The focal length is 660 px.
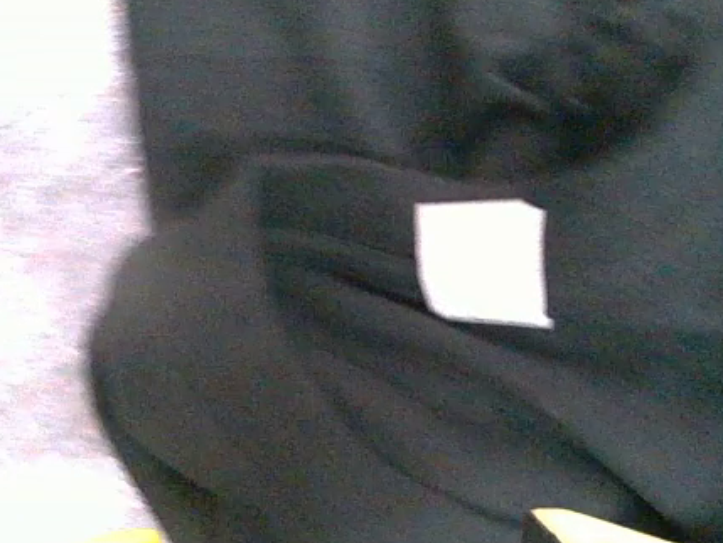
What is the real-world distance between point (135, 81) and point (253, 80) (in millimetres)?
30

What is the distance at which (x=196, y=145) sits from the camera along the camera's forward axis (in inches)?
6.66

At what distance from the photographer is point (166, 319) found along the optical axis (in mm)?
155

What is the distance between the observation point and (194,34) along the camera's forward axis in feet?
0.572

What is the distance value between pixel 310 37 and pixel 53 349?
105mm

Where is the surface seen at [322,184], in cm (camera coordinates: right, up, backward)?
(-1.0, 2.2, -17.1)

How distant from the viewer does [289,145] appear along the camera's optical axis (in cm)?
17.5

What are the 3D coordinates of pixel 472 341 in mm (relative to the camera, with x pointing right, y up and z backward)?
(29, -18, -174)

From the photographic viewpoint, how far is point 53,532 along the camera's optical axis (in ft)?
0.484

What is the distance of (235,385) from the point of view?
6.21 inches

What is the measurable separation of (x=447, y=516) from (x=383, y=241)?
0.237 feet

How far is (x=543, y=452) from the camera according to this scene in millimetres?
180

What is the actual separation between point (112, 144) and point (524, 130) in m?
0.112

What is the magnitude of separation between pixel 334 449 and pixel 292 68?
10.1 cm

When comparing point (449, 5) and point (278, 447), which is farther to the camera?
point (449, 5)

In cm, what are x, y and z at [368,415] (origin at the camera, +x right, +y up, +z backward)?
(0.2, -3.8, -17.3)

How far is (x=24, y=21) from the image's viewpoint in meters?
0.163

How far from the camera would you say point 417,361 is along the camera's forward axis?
0.574ft

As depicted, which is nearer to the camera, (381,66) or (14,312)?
(14,312)

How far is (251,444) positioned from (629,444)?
104mm
